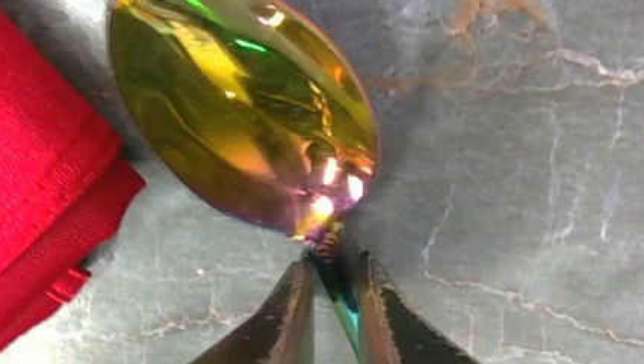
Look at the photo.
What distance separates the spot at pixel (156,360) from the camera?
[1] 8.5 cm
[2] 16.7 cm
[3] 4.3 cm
[2]

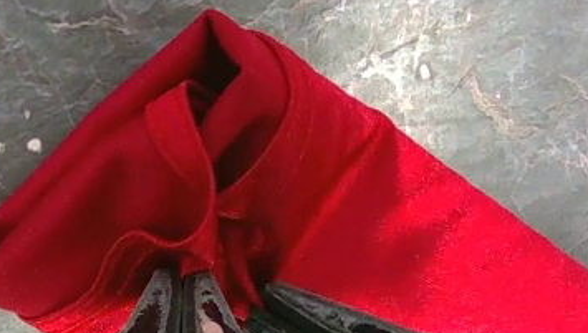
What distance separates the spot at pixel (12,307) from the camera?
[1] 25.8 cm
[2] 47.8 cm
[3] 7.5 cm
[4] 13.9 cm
[4]

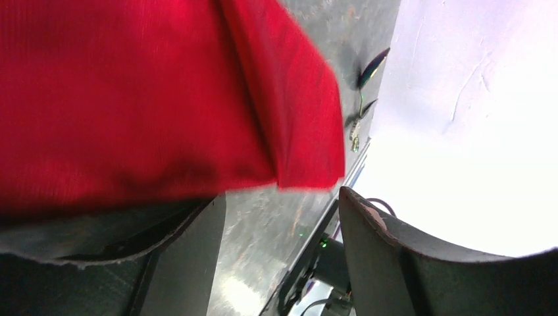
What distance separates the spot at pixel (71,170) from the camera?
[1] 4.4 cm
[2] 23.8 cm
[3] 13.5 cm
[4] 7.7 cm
[4]

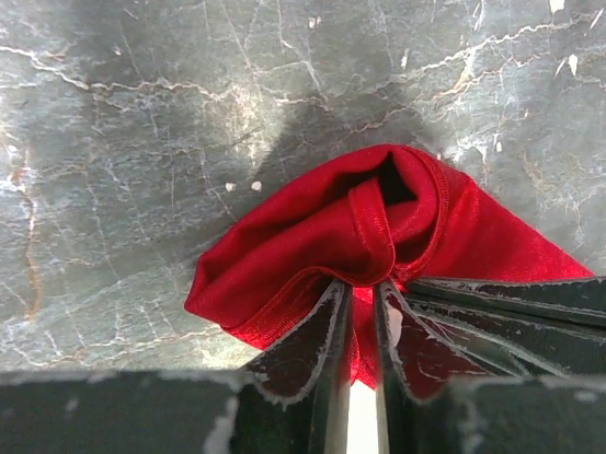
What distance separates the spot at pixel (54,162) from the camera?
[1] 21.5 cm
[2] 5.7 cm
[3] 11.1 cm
[3]

